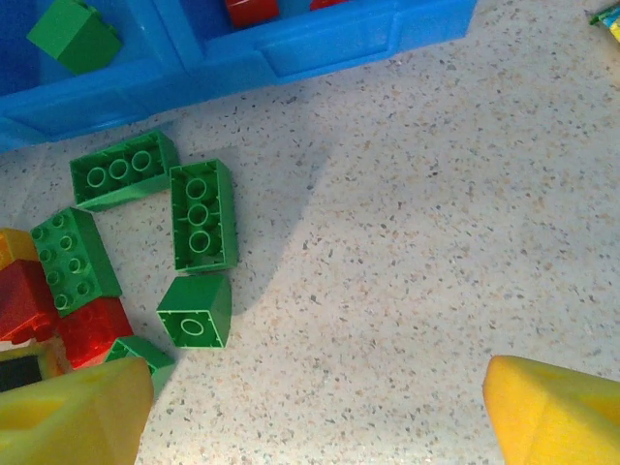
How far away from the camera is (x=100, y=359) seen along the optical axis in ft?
0.742

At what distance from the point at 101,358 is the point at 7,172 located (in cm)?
16.4

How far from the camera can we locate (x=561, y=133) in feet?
0.705

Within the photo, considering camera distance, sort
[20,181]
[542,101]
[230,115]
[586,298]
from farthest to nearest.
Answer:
[20,181] → [230,115] → [542,101] → [586,298]

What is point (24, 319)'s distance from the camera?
8.57 inches

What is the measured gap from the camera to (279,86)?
25.1 centimetres

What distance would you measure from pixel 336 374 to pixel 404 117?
0.158 meters

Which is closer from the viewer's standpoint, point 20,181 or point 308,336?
point 308,336

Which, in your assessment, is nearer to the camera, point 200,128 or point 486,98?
point 486,98

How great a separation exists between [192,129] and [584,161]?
24.0 centimetres

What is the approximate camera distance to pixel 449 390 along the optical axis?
0.202m

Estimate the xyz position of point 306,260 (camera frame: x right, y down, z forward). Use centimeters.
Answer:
(-0.3, 1.4, 22.8)

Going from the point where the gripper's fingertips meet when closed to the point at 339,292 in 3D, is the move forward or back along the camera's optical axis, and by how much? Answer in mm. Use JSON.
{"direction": "forward", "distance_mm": 128}

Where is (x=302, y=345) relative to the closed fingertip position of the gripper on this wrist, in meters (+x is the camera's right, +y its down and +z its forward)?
(-0.006, 0.028, 0.127)

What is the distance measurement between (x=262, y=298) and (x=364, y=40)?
0.513ft

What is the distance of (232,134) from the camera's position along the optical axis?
251 mm

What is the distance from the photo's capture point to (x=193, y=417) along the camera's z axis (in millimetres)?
223

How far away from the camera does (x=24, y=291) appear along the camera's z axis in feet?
0.726

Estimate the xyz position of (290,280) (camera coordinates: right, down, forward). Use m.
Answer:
(-0.013, 0.026, 0.227)

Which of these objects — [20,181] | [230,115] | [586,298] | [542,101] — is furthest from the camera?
[20,181]

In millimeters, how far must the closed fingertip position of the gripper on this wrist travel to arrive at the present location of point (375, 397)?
132

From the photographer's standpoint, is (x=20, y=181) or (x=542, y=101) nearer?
(x=542, y=101)

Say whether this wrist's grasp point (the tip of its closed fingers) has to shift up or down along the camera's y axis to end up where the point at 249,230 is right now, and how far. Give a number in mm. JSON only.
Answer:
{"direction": "up", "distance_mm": 39}

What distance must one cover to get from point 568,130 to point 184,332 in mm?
250

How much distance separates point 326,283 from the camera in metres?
0.223

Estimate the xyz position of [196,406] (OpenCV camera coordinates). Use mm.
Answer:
(-68, 101, 224)

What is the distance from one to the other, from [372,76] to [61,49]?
202 millimetres
